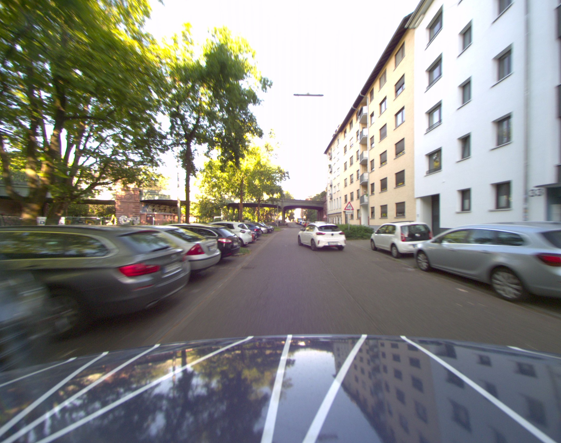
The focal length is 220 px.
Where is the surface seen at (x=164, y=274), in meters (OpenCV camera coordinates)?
(-1.88, 0.88, 3.70)

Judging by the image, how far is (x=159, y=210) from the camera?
132ft

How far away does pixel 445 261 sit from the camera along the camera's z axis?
18.3ft

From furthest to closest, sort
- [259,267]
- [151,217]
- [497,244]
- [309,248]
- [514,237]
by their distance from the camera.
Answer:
[151,217] > [309,248] > [259,267] > [497,244] > [514,237]

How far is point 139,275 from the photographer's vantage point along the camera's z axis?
321cm

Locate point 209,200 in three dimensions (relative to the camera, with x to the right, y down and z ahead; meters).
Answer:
(-10.26, -3.08, 33.06)

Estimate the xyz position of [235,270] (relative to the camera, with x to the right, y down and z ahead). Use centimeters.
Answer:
(-155, 174, 785)

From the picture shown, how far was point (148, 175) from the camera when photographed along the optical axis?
18601 mm

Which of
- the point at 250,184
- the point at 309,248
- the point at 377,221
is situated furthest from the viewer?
the point at 377,221

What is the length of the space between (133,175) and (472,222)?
72.2 ft

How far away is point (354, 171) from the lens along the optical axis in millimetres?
31569

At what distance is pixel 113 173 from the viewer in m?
18.1

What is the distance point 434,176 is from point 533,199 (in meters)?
6.27

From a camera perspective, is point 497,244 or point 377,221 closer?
point 497,244

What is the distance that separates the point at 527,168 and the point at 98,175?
2438 centimetres

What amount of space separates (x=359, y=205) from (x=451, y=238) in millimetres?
24324

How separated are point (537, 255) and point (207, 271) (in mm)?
6647

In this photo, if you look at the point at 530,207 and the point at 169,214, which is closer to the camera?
the point at 530,207

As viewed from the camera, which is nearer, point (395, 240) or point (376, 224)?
point (395, 240)

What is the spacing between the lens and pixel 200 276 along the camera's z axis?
5.46 metres

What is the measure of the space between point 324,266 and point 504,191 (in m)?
9.92

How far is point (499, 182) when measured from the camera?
9.69 m

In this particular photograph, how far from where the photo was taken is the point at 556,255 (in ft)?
11.1
